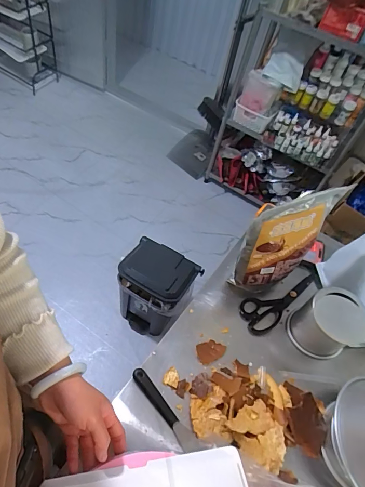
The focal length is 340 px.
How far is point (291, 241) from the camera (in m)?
0.621
